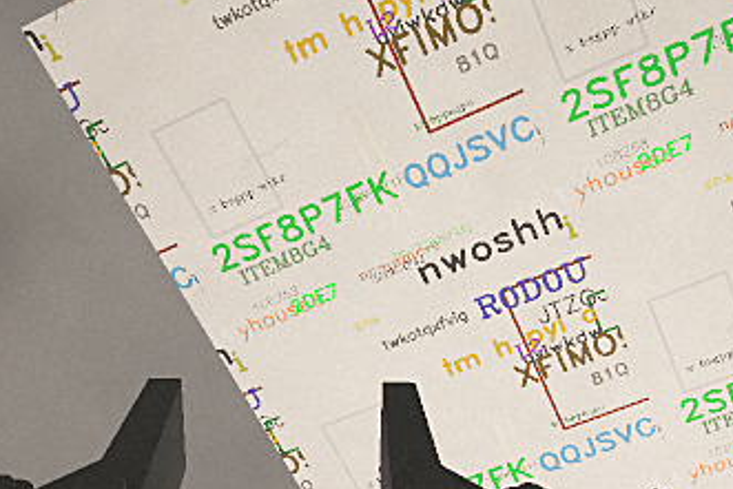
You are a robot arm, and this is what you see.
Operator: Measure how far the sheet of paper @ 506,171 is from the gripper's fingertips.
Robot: 13.4 centimeters
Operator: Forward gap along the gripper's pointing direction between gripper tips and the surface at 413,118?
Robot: 11.5 centimeters
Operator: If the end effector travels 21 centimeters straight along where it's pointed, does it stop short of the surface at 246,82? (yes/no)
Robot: No
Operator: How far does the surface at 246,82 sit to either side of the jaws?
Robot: Left by 1.9 centimeters
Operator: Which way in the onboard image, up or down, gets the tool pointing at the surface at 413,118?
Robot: Up
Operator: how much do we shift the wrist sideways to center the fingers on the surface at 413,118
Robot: Right by 3.4 centimeters
